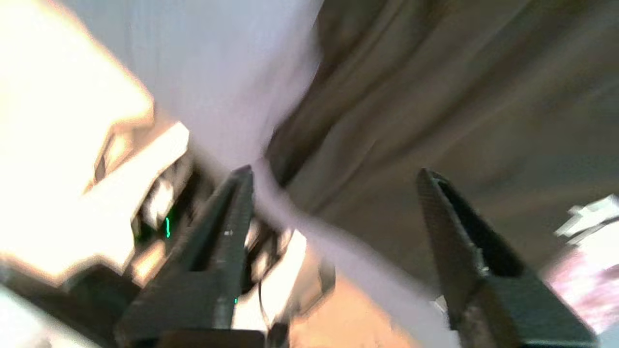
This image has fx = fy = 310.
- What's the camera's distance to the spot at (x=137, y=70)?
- 9 inches.
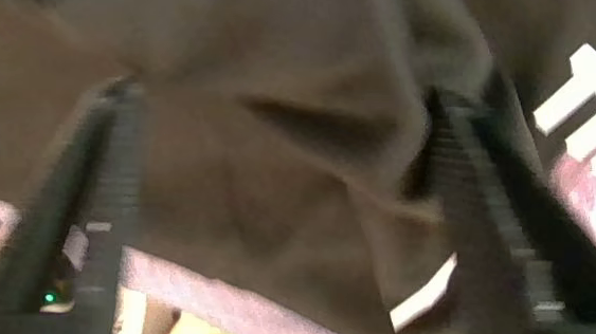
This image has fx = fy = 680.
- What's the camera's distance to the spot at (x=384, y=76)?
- 4 inches.
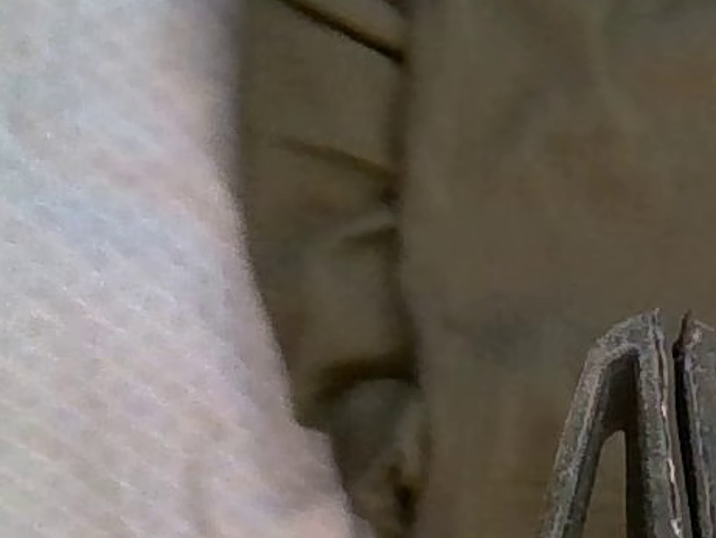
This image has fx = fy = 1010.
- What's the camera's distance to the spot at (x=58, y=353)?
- 11 inches.
